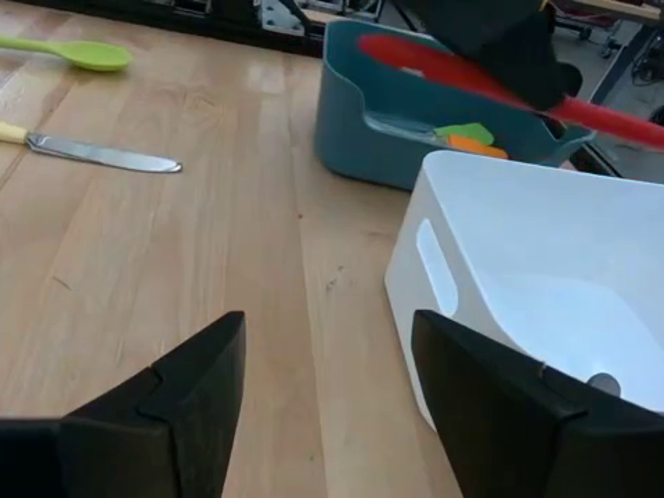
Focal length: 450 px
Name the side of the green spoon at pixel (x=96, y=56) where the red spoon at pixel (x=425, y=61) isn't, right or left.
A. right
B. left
B
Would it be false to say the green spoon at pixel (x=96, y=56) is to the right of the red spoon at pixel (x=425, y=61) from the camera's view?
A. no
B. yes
B
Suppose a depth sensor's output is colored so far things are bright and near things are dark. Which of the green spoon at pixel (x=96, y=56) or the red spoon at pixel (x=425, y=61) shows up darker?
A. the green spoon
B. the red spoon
B
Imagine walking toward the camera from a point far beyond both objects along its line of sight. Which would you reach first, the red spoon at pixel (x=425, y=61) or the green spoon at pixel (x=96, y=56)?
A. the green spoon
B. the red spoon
A
